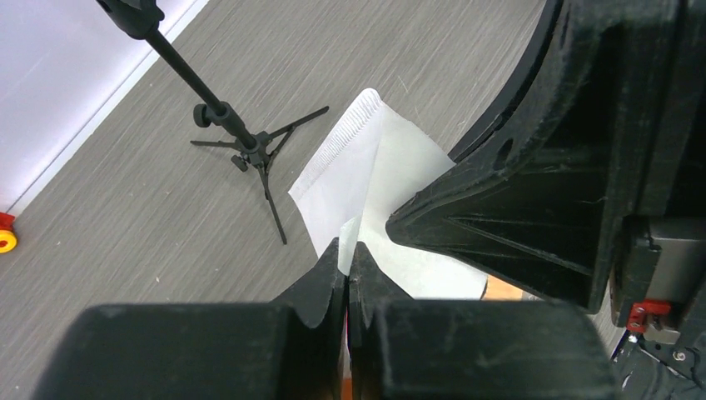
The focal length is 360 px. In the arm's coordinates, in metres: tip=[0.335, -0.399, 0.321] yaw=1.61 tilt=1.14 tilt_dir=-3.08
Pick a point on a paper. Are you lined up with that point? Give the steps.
Paper: at (375, 162)
Where the gripper would land if lowered vertically: (363, 281)
Gap right in the picture ≈ 0.013 m
Gap up in the picture ≈ 0.028 m
Picture right, in the arm's axes = (cos(yaw), sin(yaw)) = (cos(1.61), sin(1.61)) = (-0.039, 0.999)
Picture up, in the arm's axes = (-sin(yaw), cos(yaw)) = (-0.999, -0.039)
Move = gap right × picture right + gap up × picture up = 0.013 × (-0.039, 0.999) + 0.028 × (-0.999, -0.039) = (-0.028, 0.012) m
Goal = tip + move = (0.335, -0.399) + (-0.028, 0.012) = (0.307, -0.387) m
Length of the move = √((-0.028)² + 0.012²) = 0.030 m
Lined up (within 0.02 m)? 0.030 ≥ 0.02, so no
